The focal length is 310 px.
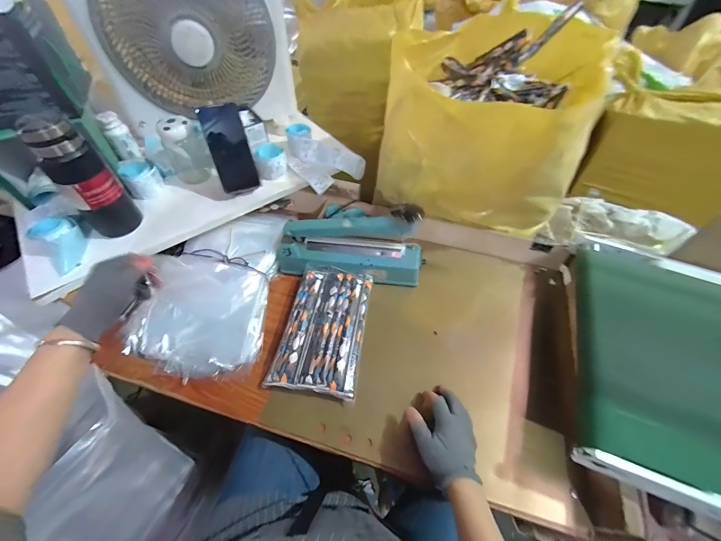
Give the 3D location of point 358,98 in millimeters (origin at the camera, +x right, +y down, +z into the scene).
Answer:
(-8, -603, 1105)

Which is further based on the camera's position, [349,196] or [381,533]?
[349,196]

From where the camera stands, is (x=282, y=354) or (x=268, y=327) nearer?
(x=282, y=354)

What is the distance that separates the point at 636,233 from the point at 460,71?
714 millimetres

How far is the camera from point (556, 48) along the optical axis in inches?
27.23

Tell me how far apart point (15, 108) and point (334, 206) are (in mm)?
580

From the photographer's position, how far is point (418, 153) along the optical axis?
0.618 metres

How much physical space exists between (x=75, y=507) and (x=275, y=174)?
0.711 m

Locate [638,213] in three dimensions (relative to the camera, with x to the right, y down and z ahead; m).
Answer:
(0.798, -0.165, 0.905)

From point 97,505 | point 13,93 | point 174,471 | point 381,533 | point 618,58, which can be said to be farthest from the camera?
point 618,58

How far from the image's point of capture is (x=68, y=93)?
1.753 feet

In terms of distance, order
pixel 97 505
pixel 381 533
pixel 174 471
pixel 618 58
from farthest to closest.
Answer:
pixel 618 58
pixel 174 471
pixel 97 505
pixel 381 533

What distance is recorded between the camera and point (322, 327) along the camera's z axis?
1.935 feet

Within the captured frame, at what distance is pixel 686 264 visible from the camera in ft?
1.975

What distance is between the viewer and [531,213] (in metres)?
0.657

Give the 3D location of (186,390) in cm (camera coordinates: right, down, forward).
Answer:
(-31.0, 21.5, 56.2)

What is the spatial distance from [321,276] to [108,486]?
1.787 ft

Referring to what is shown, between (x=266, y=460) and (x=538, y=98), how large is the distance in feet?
2.633

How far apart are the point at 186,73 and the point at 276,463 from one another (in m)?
0.820

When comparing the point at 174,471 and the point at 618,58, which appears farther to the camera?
the point at 618,58

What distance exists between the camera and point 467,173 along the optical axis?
1.977 feet

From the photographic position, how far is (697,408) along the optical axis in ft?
1.749

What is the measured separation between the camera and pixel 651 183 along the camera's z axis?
1.004 m
